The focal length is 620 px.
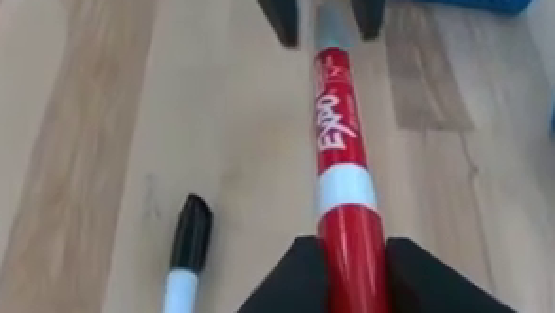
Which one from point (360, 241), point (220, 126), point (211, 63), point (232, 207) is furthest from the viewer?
point (211, 63)

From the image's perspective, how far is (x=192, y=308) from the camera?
246mm

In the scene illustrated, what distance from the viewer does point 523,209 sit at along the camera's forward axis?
283mm

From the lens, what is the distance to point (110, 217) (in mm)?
275

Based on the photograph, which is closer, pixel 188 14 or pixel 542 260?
pixel 542 260

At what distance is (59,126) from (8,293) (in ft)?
0.286

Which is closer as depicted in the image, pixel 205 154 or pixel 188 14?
pixel 205 154

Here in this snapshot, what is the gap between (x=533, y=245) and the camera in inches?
10.70

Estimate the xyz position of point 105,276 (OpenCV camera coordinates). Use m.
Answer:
(-0.072, 0.050, 0.259)

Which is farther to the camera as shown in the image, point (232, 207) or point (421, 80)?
point (421, 80)

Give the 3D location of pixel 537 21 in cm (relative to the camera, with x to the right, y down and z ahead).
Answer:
(15.4, -8.0, 35.9)

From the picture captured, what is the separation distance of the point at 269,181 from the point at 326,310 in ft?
0.655

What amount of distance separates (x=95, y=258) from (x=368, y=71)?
0.555 feet

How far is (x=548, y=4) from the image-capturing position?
367 millimetres

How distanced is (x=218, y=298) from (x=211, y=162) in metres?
0.069

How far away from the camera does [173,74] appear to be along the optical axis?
32.6 centimetres

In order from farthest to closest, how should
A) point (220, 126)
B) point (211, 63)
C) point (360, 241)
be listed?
point (211, 63) → point (220, 126) → point (360, 241)

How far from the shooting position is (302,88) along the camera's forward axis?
32.3 centimetres

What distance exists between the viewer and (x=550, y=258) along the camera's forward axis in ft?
0.880

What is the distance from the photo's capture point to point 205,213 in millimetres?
268

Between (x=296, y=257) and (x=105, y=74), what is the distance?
254mm

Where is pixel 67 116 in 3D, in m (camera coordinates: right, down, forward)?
(-0.104, -0.020, 0.308)

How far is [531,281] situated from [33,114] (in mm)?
247
